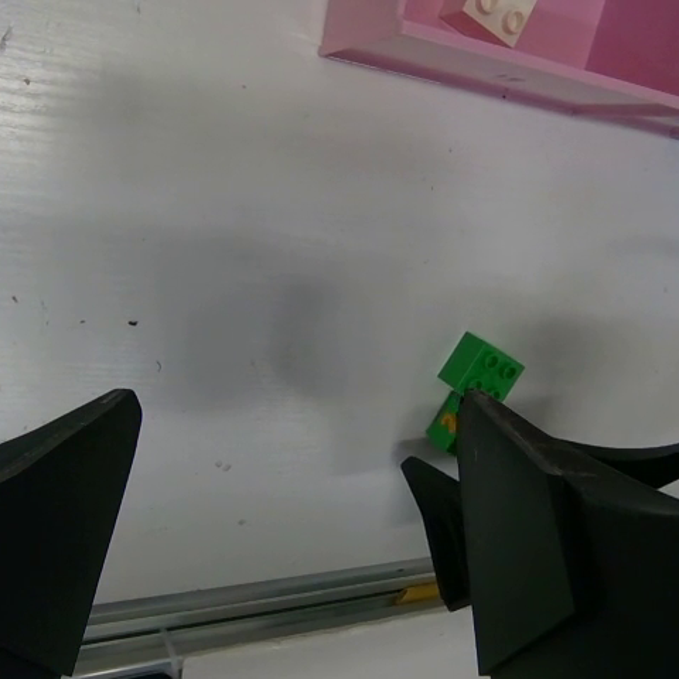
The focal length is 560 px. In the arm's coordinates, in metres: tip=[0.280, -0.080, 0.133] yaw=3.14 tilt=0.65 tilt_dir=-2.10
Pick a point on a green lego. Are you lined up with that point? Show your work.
Green lego: pixel (476, 367)
Spot straight below the gripper: (196, 298)
Error right in the picture ~ 0.152 m
Error up in the picture ~ -0.050 m
Picture right, in the arm's axes = (cos(yaw), sin(yaw)) = (cos(3.14), sin(3.14)) = (-1.000, 0.002)
Picture up, in the arm's axes = (-sin(yaw), cos(yaw)) = (-0.002, -1.000)
Move = error right * picture right + error up * picture up = 0.152 * (-1.000, 0.002) + (-0.050) * (-0.002, -1.000) = (-0.152, 0.050) m
Goal = tip + move = (0.280, -0.080) + (-0.152, 0.050) = (0.128, -0.030) m
Length of the move = sqrt((-0.152)**2 + 0.050**2) = 0.160 m
Lined up (within 0.02 m)? 0.160 >= 0.02, so no
